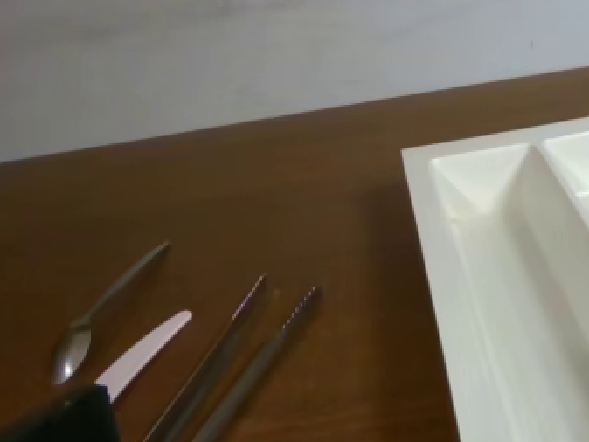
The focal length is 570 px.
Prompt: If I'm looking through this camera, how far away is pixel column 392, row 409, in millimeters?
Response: Looks like 289 mm.

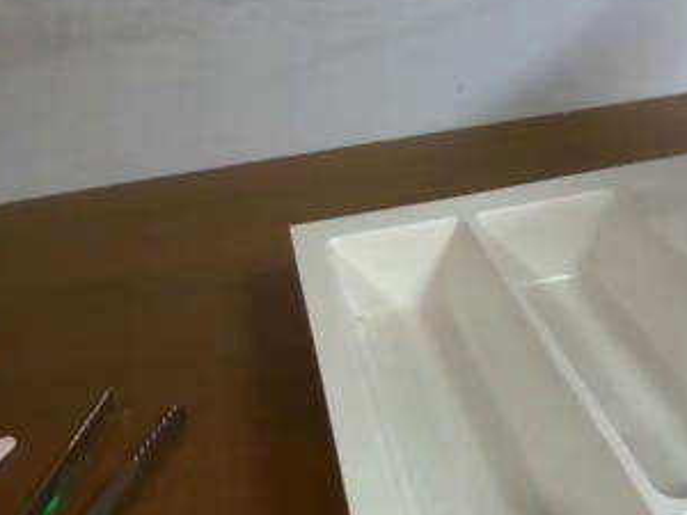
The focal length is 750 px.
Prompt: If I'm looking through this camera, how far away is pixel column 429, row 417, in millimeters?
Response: Looks like 349 mm.

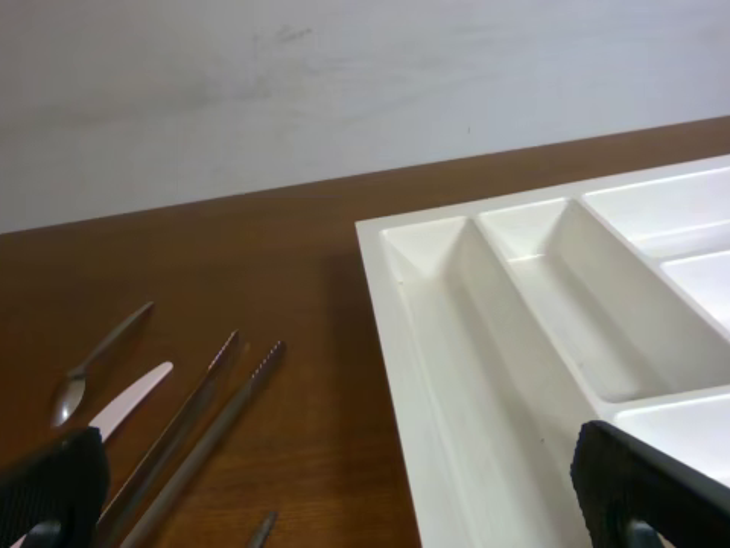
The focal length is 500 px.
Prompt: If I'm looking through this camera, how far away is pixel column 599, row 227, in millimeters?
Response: Looks like 366 mm.

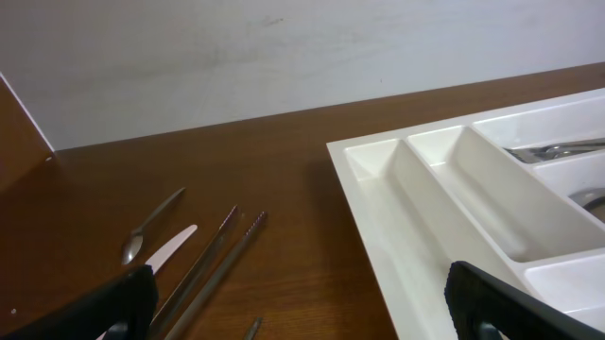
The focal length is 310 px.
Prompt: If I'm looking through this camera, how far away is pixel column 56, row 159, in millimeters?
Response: Looks like 619 mm.

